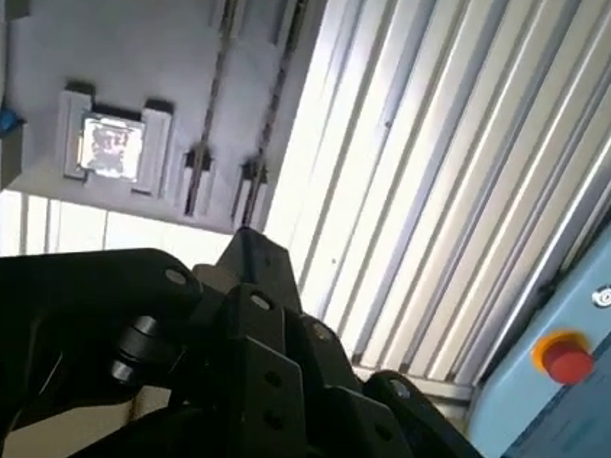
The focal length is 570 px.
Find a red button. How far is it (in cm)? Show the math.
Position in the image: (565, 360)
Edges: (551, 378), (583, 346)
Span in pixels = sqrt((583 - 551)^2 + (378 - 346)^2) = 45 px
True span: about 2.9 cm
Depth = focal length * true span / span in pixels = 570 * 2.9 / 45 = 36.7 cm
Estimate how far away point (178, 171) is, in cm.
35.7
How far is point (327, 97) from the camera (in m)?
0.346
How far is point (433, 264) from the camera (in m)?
0.403
